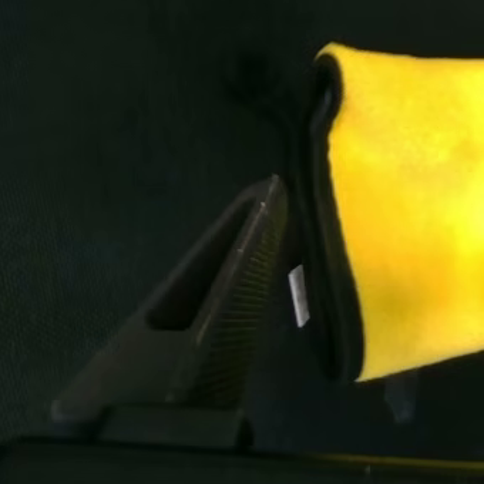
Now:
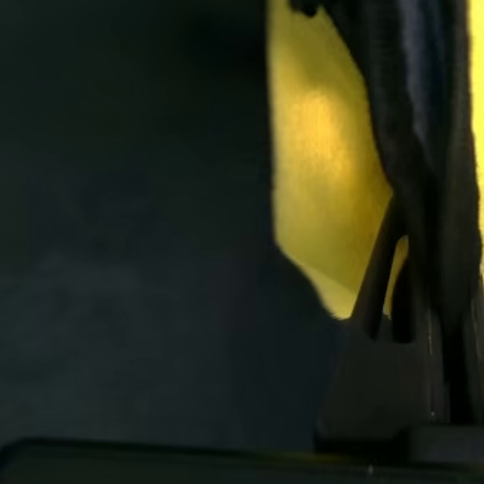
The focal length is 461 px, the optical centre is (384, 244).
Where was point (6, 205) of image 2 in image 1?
[108, 303]
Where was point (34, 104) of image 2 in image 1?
[128, 220]
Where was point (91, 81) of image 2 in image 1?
[169, 197]
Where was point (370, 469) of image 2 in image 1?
on the gripper
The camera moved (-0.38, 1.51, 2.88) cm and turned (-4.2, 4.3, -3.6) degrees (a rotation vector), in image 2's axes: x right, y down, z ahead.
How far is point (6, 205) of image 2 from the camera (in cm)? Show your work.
Same point in image 1: (108, 303)
Lens distortion: too large to triangulate
Depth ≈ 14.3 cm
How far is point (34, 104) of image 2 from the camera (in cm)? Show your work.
Same point in image 1: (128, 220)
Lens distortion: small
Corrected for the turn = (128, 220) rotated by (4.2, -4.3, 3.6) degrees = (82, 166)
Disparity in y = 166 - 104 = 62 px
Pixels from centre = 166 - 244 = -78 px
Depth = (focal length · move down - pixels from centre · move ahead) / disparity = (461 · 1.51 - (-78) · 2.88) / 62 = (696.11 - (-224.64)) / 62 = 920.75 / 62 = 14.9 cm
